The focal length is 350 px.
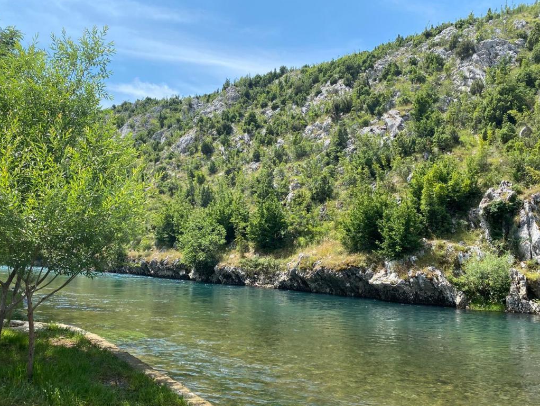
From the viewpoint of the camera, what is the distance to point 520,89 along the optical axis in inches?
2933

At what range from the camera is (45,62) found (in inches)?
495

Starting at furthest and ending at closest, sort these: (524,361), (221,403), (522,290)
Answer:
(522,290)
(524,361)
(221,403)

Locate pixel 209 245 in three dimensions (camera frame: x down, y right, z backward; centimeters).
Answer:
(938, -1311, -7509)

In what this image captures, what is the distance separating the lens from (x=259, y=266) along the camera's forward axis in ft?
225

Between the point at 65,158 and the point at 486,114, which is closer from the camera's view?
the point at 65,158

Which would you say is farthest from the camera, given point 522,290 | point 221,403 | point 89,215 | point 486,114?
point 486,114

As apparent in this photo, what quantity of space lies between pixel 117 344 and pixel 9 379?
8872 mm

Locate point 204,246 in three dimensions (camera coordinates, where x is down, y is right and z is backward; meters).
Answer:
(9.64, -14.29, -75.30)

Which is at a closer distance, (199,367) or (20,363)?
(20,363)

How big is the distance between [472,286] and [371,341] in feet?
90.9

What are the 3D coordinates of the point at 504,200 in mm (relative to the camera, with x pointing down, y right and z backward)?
(-251, 32468, -47149)

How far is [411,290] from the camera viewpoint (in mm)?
46081

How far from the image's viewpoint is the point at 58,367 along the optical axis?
10.0 m

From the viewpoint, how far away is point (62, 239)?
30.3 feet

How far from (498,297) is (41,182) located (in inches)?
1880

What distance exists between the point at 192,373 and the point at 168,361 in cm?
200

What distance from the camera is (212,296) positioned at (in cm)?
4557

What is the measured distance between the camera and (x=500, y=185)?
49.8 metres

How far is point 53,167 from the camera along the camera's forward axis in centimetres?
943

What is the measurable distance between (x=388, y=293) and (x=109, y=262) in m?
44.7

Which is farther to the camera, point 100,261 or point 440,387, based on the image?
point 440,387

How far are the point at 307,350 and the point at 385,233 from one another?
117 feet
